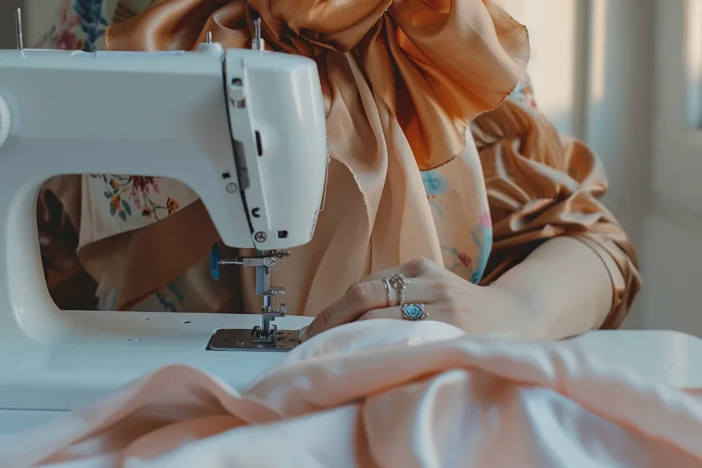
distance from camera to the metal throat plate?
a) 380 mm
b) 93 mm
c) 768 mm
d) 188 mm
c)
